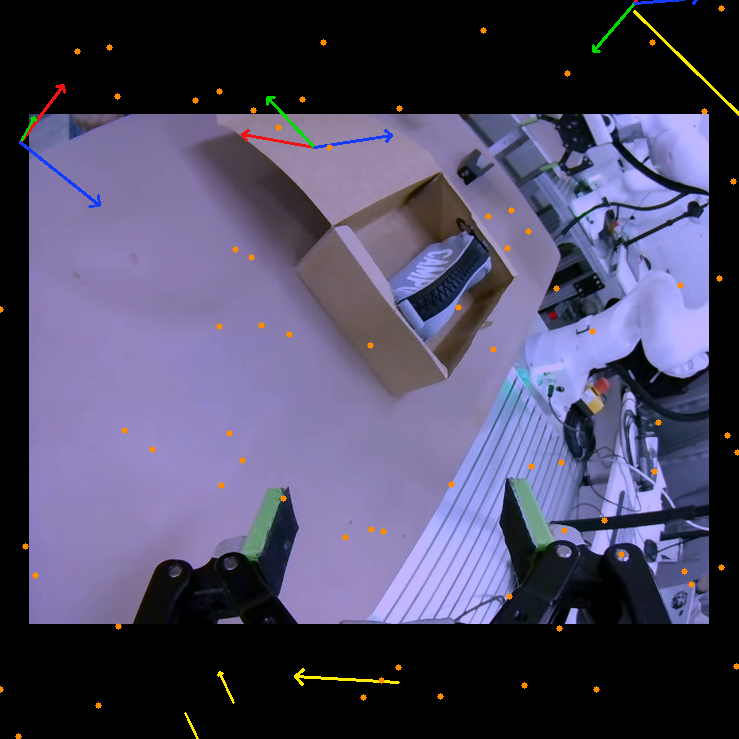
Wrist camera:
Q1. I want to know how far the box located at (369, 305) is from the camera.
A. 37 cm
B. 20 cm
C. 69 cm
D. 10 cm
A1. A. 37 cm

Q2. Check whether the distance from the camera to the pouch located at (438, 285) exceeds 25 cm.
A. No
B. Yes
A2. B. Yes

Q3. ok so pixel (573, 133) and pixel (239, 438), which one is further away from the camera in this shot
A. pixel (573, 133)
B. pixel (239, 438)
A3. A. pixel (573, 133)

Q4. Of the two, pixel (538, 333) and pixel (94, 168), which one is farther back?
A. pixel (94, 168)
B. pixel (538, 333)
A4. B. pixel (538, 333)

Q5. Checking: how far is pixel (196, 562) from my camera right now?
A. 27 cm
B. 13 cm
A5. A. 27 cm

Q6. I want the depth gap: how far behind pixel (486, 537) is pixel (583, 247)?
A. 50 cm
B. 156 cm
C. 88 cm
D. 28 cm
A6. C. 88 cm

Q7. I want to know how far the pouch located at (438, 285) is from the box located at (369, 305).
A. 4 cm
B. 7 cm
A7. B. 7 cm

